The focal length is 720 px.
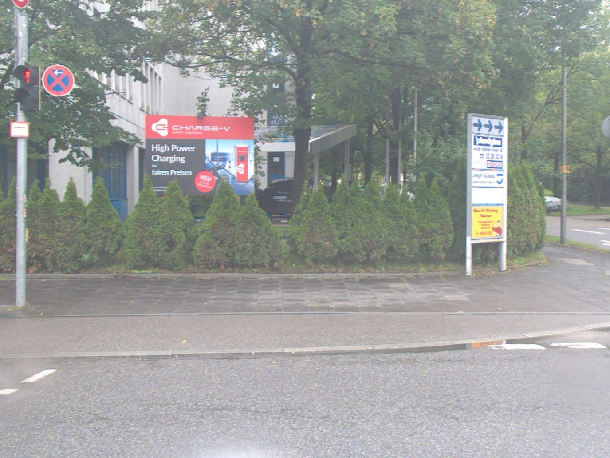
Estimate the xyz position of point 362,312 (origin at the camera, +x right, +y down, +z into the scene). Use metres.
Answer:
(0.78, 1.08, 9.64)

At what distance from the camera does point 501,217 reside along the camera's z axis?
13500mm

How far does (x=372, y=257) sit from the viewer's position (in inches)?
508

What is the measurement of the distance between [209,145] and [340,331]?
20.0 ft

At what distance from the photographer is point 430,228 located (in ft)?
42.4

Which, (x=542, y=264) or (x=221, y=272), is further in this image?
(x=542, y=264)

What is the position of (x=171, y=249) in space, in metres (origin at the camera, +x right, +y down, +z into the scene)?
(-2.37, 0.35, 12.82)

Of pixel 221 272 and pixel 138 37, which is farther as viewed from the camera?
pixel 138 37

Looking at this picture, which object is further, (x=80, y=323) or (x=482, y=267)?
(x=482, y=267)

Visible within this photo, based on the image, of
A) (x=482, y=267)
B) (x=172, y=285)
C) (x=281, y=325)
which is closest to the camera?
(x=281, y=325)

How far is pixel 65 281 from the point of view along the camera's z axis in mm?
12003

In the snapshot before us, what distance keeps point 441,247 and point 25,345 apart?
752 centimetres

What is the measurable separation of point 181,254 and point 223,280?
942 millimetres

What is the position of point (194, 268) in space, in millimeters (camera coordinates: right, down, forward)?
(-1915, 652, 12614)

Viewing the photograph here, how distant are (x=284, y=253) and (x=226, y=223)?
113 cm

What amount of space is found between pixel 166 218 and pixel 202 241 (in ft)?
2.35

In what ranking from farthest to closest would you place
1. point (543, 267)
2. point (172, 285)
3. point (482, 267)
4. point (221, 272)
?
point (543, 267) → point (482, 267) → point (221, 272) → point (172, 285)

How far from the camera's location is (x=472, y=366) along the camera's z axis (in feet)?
22.3

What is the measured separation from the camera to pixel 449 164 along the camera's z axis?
50.4 feet

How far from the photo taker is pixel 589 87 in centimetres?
2567

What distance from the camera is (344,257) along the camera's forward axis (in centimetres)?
1320

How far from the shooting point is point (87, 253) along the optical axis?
1243 centimetres

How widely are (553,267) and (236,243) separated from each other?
6.52 m
